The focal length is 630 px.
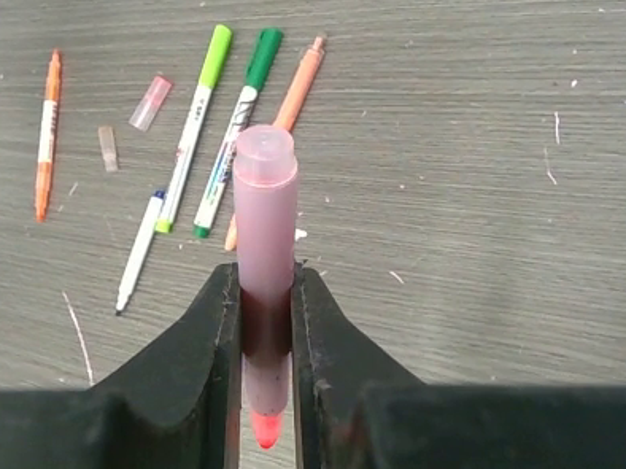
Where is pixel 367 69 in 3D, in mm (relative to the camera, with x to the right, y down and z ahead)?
(33, -99, 372)

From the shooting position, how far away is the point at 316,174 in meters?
0.374

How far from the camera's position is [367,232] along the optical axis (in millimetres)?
357

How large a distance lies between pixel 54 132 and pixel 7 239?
9.0cm

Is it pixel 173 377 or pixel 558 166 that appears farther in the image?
pixel 558 166

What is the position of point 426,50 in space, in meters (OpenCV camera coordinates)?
(0.066, -0.107, 0.360)

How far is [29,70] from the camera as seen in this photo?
19.02 inches

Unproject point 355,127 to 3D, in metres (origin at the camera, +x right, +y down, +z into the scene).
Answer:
(0.025, -0.063, 0.369)

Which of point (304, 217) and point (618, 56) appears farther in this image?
point (304, 217)

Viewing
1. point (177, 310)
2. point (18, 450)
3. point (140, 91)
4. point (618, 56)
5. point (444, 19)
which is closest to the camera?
point (18, 450)

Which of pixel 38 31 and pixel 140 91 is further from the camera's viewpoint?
pixel 38 31

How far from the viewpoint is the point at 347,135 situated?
371 millimetres

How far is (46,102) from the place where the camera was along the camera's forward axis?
460 mm

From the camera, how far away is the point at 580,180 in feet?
1.048

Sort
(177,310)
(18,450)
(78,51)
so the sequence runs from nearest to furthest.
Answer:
(18,450) < (177,310) < (78,51)

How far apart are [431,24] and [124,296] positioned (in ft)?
0.844

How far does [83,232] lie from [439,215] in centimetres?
25.0

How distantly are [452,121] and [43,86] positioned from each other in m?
0.320

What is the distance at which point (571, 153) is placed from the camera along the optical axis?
323 mm

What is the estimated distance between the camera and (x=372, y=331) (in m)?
0.348

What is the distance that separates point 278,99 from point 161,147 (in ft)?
0.299

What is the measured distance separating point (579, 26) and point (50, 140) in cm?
36.2

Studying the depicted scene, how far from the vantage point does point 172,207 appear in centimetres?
40.2
